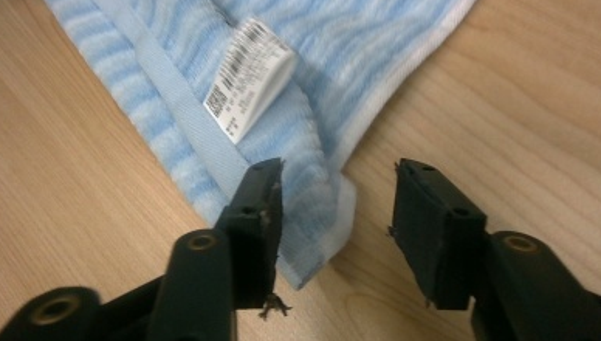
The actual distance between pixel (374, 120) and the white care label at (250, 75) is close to 60 millimetres.
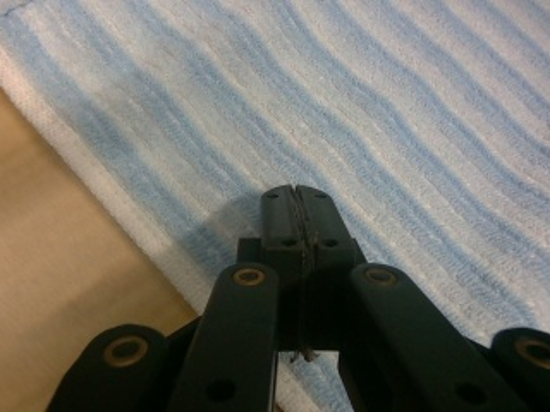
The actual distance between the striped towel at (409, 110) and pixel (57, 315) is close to 131 millimetres.
